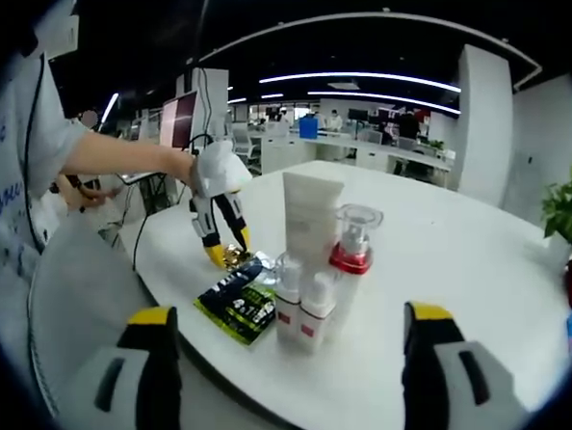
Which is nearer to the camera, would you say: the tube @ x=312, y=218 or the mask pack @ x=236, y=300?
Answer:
the tube
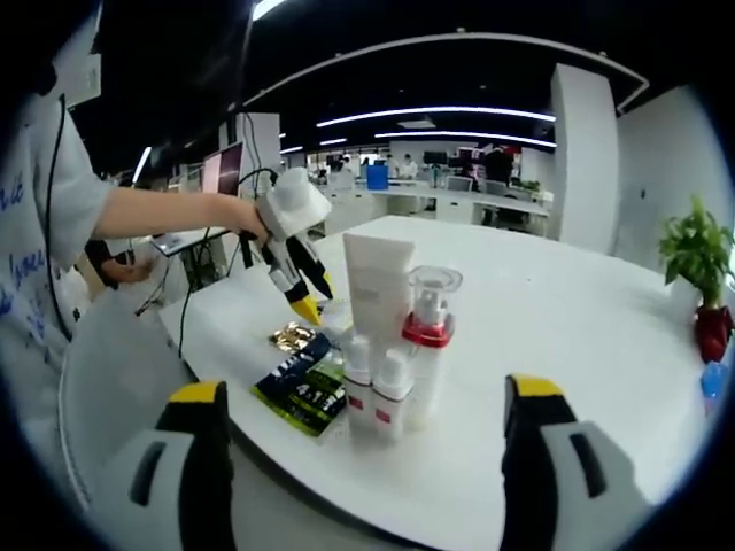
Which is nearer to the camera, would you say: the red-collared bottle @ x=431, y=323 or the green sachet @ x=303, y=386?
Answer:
the red-collared bottle
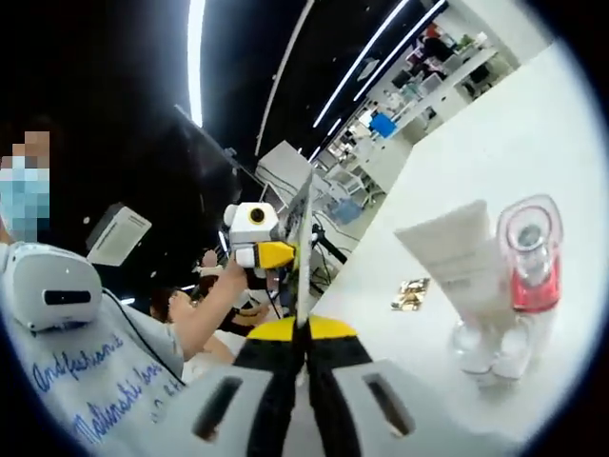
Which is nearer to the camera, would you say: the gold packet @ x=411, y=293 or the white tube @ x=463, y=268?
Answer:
the white tube
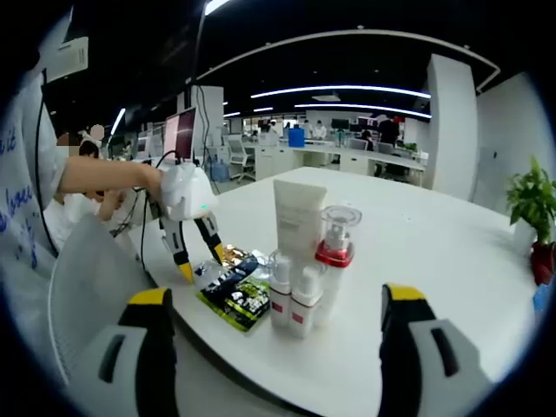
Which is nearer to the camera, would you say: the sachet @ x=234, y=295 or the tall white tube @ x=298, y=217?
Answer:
the tall white tube
